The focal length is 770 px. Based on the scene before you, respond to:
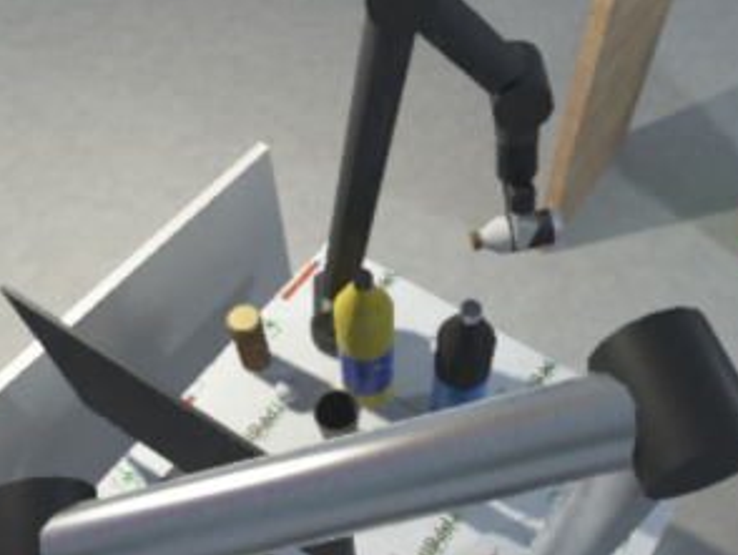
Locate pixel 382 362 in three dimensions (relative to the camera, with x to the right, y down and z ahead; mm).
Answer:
(23, 133, 1184)

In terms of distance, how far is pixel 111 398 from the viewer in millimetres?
1053

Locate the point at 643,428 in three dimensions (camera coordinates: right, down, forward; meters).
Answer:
(0.170, 0.094, 0.457)

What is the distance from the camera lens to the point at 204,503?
0.538 meters

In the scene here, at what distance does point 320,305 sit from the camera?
4.111 feet

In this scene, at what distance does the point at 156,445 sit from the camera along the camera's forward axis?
3.653 feet

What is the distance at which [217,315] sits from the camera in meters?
1.554

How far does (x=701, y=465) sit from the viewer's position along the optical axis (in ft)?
1.470

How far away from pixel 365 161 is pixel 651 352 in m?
0.589

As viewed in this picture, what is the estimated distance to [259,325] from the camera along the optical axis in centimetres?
123.9

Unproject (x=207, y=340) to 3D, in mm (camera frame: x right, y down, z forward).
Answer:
(-318, 127, 1567)

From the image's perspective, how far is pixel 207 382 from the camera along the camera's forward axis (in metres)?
1.324

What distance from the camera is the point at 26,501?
23.01 inches
